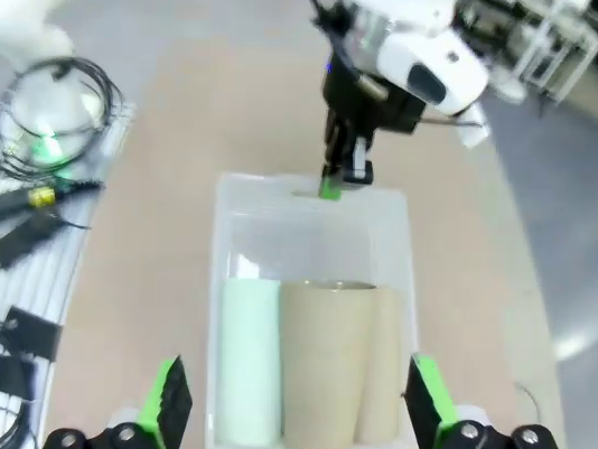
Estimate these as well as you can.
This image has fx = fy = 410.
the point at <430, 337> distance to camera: 50.2cm
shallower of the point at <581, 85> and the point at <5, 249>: the point at <5, 249>
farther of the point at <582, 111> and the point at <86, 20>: the point at <582, 111>
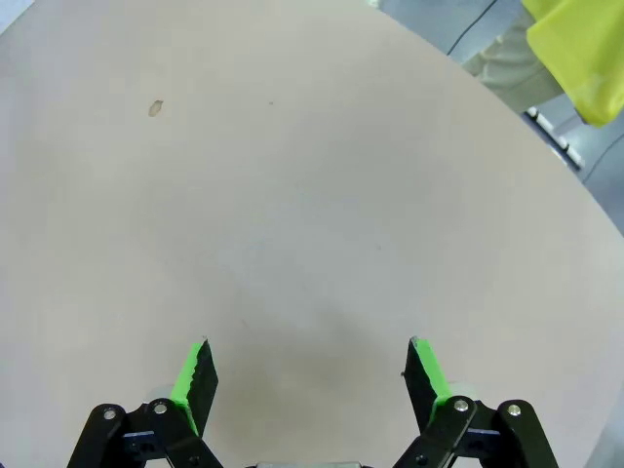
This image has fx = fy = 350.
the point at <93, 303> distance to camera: 22.6cm
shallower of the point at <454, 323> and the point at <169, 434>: the point at <169, 434>
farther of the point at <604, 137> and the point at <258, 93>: the point at <604, 137>
